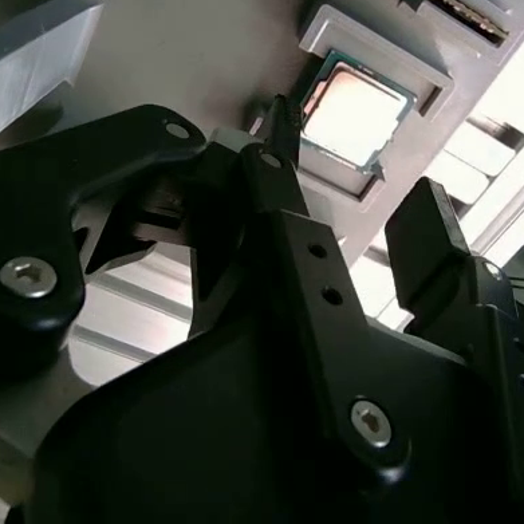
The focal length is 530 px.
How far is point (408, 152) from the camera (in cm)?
22.2
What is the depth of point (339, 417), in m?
0.064
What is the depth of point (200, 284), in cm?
11.0
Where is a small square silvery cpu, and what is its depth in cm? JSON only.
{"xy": [355, 109], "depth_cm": 19.7}
